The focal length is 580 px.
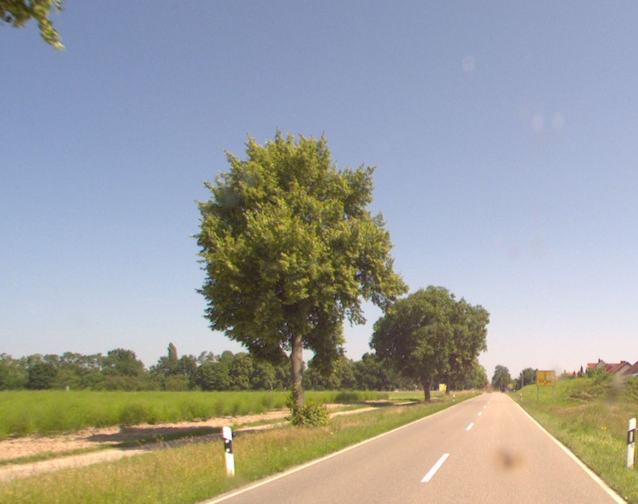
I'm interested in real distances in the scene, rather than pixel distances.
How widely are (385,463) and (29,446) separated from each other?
14465mm

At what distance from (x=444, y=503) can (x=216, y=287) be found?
14.4 meters

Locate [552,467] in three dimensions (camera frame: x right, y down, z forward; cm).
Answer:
(418, 382, 968)

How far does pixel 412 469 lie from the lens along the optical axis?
10.4m

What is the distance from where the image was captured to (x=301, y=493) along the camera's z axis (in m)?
8.67

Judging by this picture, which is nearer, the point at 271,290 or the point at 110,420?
the point at 271,290

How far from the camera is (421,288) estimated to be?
59.8m

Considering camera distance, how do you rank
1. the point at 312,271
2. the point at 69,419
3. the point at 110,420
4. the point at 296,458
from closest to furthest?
the point at 296,458 < the point at 312,271 < the point at 69,419 < the point at 110,420

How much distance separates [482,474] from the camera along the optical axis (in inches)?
365

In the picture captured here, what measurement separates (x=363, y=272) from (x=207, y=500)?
15.8 meters

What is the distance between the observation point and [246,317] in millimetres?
21443

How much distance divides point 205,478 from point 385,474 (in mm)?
3617

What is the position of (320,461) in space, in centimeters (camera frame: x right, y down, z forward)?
(-4, 446, 1273)

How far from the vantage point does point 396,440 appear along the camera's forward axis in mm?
16716

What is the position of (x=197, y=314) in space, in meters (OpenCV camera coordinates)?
(-3.49, 1.95, 19.69)

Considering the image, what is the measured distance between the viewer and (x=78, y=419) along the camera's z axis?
25985 mm

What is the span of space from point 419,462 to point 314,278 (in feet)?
30.6

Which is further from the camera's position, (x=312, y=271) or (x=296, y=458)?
(x=312, y=271)

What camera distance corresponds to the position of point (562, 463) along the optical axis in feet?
33.7

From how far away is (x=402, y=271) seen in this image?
24100 mm

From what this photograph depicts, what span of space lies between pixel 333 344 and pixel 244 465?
11748 millimetres

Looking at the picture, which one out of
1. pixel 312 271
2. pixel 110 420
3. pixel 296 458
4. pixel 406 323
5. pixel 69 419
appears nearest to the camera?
pixel 296 458

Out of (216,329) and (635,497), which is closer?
(635,497)
